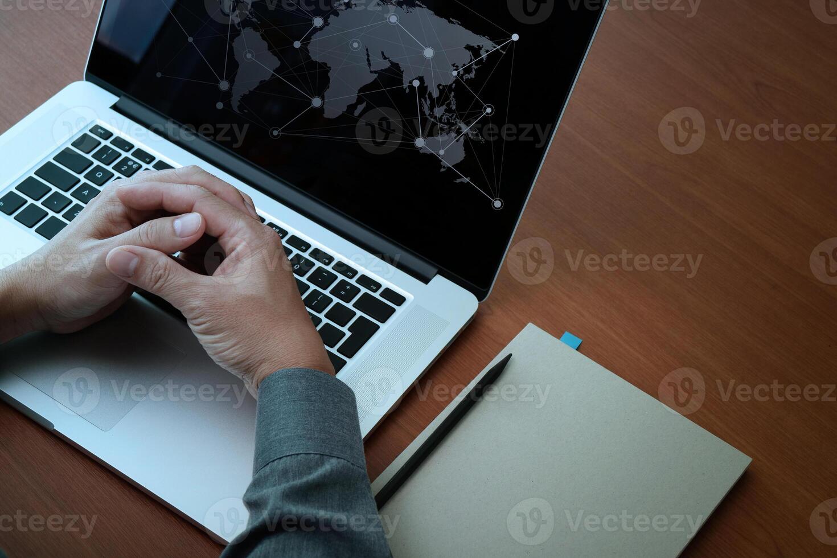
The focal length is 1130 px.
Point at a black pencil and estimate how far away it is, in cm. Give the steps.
Location: (439, 434)
Edge pixels: (377, 503), (511, 356)
Apparent span = √((511 − 377)² + (503 − 356)²) = 199 px
Real span ≈ 13.8 cm
Distance = focal length × real span / apparent span = 1130 × 13.8 / 199 = 78.4 cm
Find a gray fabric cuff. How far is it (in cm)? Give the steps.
Location: (306, 418)
Edge pixels: (257, 409), (360, 428)
Apparent span = √((360 − 257)² + (428 − 409)²) = 105 px
Real span ≈ 6.8 cm
Distance = focal length × real span / apparent span = 1130 × 6.8 / 105 = 73.2 cm
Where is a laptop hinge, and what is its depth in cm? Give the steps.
Location: (279, 190)
Edge pixels: (118, 102), (434, 275)
Apparent span = √((434 − 118)² + (275 − 102)²) = 360 px
Real span ≈ 28.5 cm
Distance = focal length × real span / apparent span = 1130 × 28.5 / 360 = 89.5 cm
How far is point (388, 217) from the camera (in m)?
0.864
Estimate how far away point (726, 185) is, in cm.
96.1
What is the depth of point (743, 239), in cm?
92.8
